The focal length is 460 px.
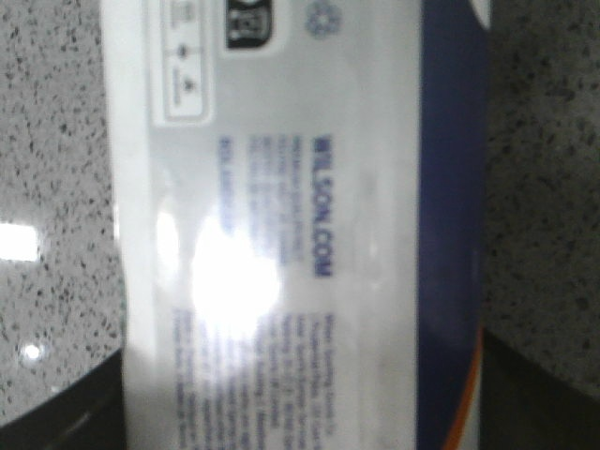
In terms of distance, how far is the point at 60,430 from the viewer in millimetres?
67

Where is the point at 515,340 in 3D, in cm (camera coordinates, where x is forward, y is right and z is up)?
(13.0, 6.1, -3.5)

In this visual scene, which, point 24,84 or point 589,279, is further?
point 24,84

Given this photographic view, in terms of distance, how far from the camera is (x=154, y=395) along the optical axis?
71mm

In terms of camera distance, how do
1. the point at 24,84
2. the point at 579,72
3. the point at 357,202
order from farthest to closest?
the point at 24,84, the point at 579,72, the point at 357,202

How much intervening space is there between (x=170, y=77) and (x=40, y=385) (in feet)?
0.49

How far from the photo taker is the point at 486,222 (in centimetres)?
12.8

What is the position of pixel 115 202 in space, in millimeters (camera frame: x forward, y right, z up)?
(79, -31, 2)

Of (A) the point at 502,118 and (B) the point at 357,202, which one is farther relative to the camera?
(A) the point at 502,118

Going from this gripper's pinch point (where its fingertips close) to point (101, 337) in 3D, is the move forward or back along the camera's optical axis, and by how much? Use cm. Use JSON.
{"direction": "forward", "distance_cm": 4.6}

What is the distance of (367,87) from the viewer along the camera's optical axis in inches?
2.78

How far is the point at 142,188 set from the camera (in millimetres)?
74

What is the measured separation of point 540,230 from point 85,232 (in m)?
0.14

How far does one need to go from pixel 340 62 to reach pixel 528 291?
0.303 feet

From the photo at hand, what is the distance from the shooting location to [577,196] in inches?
4.81

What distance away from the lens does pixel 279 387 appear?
68mm

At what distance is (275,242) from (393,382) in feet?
0.09

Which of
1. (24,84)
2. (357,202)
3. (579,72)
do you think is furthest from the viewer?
(24,84)

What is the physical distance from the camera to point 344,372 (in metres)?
0.07

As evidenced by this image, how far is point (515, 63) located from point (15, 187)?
16.4cm

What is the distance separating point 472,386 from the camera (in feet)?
0.25

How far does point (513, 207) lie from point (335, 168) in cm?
7.6

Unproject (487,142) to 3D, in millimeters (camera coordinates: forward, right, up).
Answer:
(126, 52, 19)

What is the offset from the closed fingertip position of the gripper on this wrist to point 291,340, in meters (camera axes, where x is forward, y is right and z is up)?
(-0.049, -0.004, 0.014)

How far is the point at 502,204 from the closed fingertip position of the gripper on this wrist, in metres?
0.06

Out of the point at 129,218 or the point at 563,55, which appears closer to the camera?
the point at 129,218

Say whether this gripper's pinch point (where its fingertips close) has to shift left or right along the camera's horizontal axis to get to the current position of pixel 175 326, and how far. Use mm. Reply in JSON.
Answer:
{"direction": "left", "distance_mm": 21}
